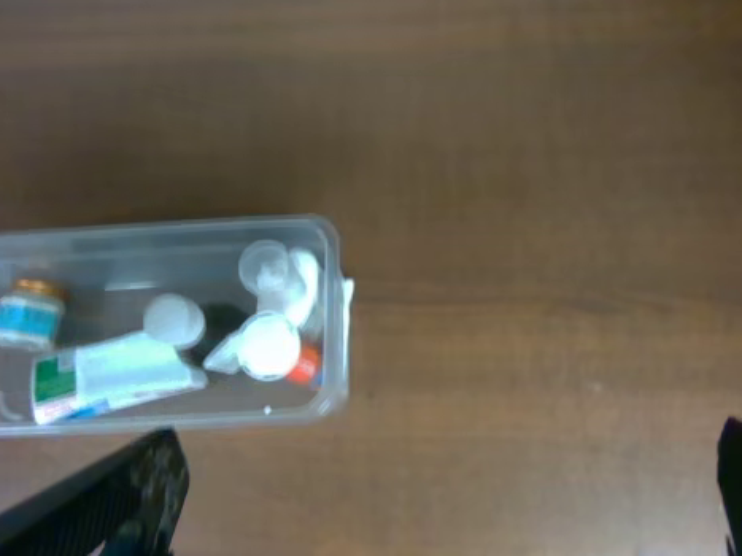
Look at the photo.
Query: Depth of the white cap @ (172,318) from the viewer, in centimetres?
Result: Looks like 31.1 centimetres.
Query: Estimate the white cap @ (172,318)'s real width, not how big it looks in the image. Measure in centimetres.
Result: Around 3.5 centimetres, I'd say.
